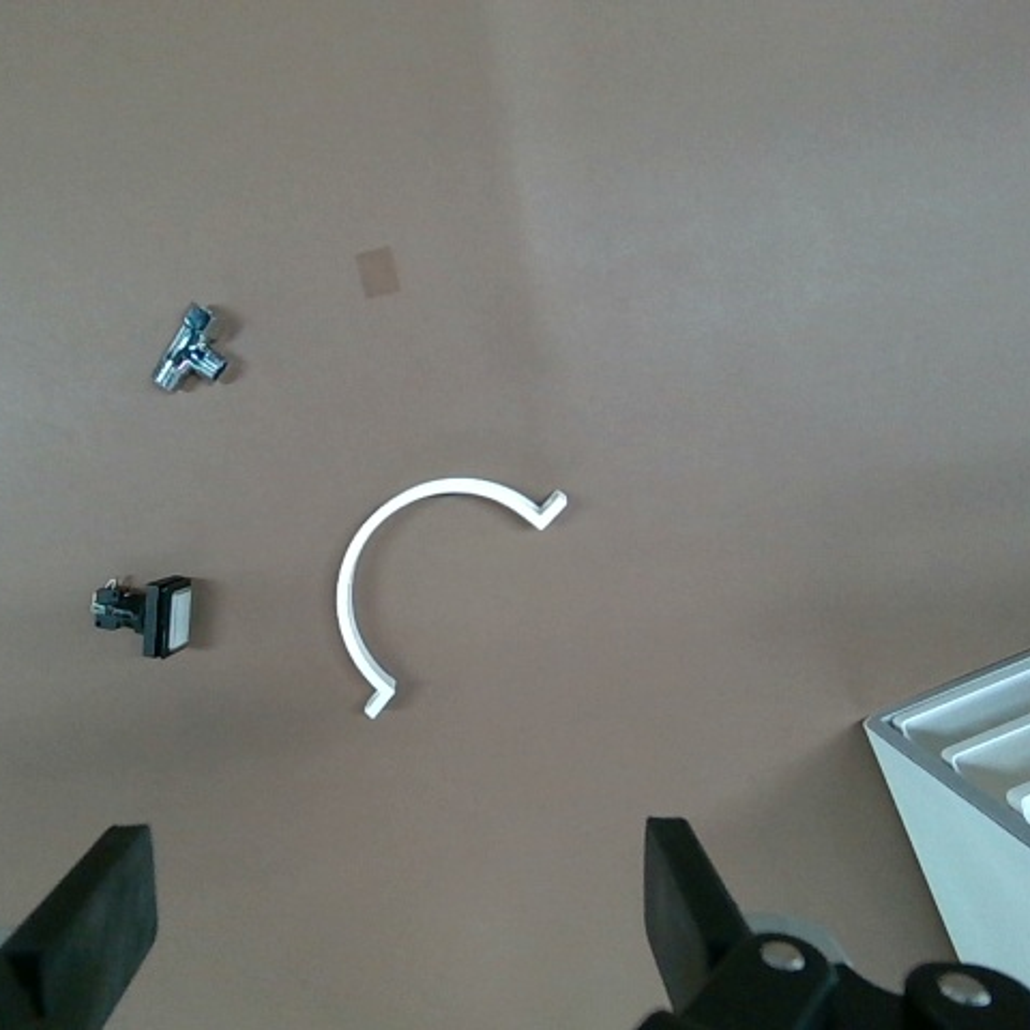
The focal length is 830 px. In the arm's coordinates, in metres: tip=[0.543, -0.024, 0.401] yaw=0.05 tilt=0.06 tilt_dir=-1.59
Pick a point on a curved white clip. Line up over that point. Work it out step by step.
Curved white clip: pixel (479, 488)
Where the gripper would land: (442, 530)
Error right in the picture: about 0.024 m
Error up in the picture: about 0.029 m
Picture right, in the arm's axes = (cos(yaw), sin(yaw)) = (cos(0.05), sin(0.05)) = (0.999, 0.050)
Picture up, in the arm's axes = (-sin(yaw), cos(yaw)) = (-0.050, 0.999)
Move = error right * picture right + error up * picture up = 0.024 * (0.999, 0.050) + 0.029 * (-0.050, 0.999) = (0.023, 0.030) m
Target = tip + move = (0.543, -0.024) + (0.023, 0.030) = (0.566, 0.006) m
Length of the move = sqrt(0.023^2 + 0.030^2) = 0.038 m
Lined up before moving (within 0.02 m)? 0.038 >= 0.02, so no
